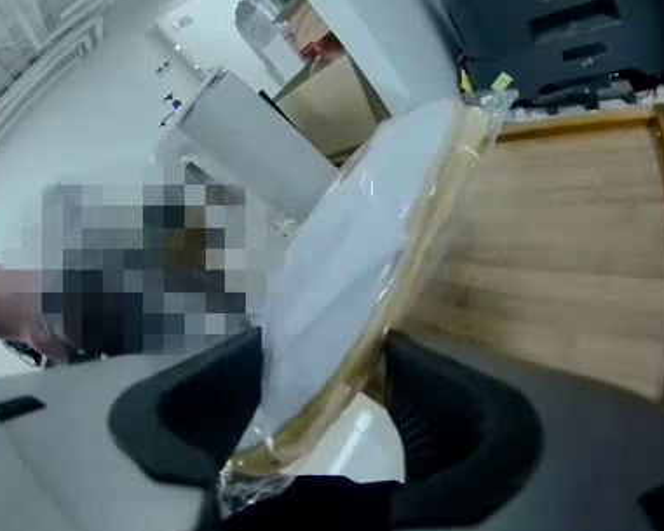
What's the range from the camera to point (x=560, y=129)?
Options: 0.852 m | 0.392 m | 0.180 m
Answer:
0.180 m
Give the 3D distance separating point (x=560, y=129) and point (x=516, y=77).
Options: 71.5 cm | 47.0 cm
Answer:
47.0 cm
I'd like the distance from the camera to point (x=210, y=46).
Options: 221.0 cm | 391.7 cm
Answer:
221.0 cm
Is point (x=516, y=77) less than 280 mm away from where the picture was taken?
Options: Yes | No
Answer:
No
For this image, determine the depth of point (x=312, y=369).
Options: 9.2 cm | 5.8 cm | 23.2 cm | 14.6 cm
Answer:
9.2 cm
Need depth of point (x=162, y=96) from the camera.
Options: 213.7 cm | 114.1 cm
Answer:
213.7 cm
